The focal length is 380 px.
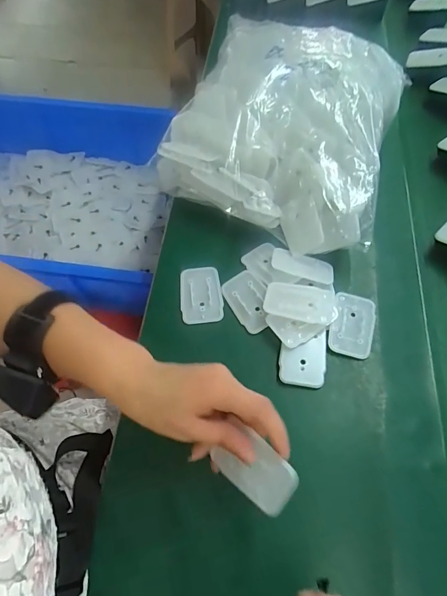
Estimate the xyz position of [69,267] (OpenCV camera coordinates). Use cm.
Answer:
(-22.6, -4.5, 55.5)

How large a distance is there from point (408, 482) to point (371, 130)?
35.2 cm

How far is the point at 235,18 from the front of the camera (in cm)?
54.3

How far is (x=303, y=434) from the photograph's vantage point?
35.4 cm

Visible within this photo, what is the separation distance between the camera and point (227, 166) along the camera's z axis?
42.5cm

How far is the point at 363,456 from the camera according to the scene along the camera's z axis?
33.8 centimetres

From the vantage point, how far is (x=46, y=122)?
748mm

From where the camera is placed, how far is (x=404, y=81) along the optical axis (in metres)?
0.509

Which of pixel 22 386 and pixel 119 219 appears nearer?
pixel 22 386

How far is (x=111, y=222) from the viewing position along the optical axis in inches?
28.72

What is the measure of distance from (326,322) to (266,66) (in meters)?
0.301

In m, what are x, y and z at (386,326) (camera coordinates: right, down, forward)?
(0.169, 0.030, 0.392)

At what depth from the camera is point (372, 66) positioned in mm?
447

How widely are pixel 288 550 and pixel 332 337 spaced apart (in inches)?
7.59

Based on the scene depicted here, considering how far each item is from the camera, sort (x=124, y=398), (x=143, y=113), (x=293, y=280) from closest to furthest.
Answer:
(x=124, y=398) < (x=293, y=280) < (x=143, y=113)

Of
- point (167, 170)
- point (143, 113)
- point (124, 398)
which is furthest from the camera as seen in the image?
point (143, 113)

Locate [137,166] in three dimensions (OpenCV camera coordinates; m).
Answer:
(-0.182, -0.277, 0.800)

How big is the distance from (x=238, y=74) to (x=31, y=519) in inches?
18.30

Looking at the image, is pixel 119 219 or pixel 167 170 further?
pixel 119 219

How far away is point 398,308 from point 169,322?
0.245 meters

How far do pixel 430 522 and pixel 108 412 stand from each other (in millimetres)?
369

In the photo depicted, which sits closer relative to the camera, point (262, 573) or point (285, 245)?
point (262, 573)

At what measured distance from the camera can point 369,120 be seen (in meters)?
0.412
